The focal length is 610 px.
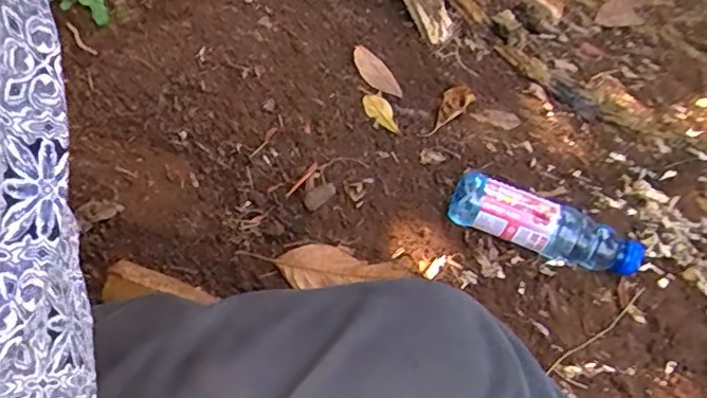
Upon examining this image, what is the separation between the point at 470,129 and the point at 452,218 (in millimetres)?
247

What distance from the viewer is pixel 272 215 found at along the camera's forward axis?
0.683m

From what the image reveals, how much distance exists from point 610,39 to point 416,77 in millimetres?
781

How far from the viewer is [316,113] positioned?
2.726ft

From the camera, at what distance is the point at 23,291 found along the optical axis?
15.8 cm

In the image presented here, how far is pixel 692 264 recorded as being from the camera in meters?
0.834

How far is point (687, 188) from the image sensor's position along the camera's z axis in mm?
1017

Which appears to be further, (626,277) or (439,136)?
(439,136)

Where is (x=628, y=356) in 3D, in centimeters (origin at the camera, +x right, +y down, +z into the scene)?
(30.9, 17.7, 68.9)

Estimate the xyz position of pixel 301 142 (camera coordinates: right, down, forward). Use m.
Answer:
(-0.066, -0.072, 0.776)

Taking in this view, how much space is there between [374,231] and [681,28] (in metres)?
1.684

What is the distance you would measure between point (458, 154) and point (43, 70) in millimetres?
736

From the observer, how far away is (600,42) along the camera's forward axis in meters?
1.488

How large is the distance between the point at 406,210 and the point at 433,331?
43.0 cm

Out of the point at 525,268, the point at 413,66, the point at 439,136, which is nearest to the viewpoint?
the point at 525,268

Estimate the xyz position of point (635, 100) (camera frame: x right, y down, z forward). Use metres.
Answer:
(0.588, -0.206, 1.279)

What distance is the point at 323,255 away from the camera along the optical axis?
0.649 metres

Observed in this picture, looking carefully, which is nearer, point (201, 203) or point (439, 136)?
point (201, 203)

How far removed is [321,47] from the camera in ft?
3.104

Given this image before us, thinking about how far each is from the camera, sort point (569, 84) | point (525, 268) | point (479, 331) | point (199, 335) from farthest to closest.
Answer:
point (569, 84) > point (525, 268) > point (479, 331) > point (199, 335)

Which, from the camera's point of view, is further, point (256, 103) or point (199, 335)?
point (256, 103)

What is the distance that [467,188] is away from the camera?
0.747 metres

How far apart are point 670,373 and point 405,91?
1.726 feet
